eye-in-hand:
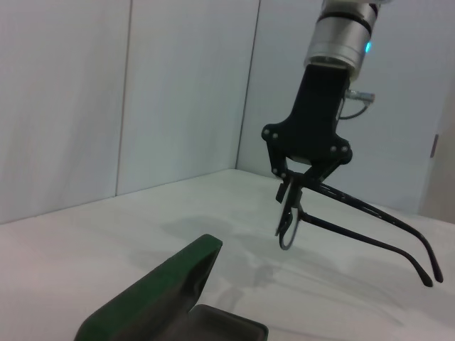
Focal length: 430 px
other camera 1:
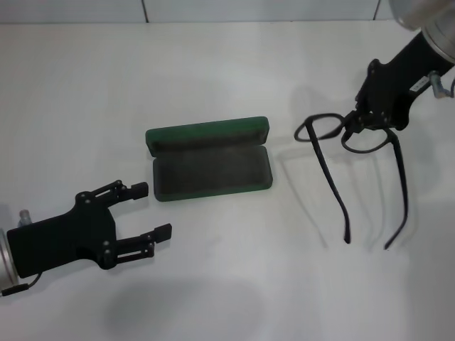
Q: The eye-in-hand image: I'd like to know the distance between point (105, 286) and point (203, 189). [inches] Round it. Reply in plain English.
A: Straight line: 15 inches.
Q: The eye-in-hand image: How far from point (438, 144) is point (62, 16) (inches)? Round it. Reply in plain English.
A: It's about 26 inches.
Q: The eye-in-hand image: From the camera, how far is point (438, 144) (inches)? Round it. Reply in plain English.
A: Roughly 31 inches.
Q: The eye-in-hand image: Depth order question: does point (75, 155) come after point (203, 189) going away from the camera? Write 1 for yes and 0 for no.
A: 0
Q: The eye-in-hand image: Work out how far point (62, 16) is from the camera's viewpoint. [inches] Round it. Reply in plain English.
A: 20 inches or so.
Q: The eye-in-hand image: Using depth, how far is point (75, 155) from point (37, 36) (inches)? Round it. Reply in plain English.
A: It comes to 6 inches.
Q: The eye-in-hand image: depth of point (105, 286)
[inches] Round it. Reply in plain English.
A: Point (105, 286) sits about 16 inches away.
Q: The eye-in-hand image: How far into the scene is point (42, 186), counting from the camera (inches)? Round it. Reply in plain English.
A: Somewhere near 21 inches.
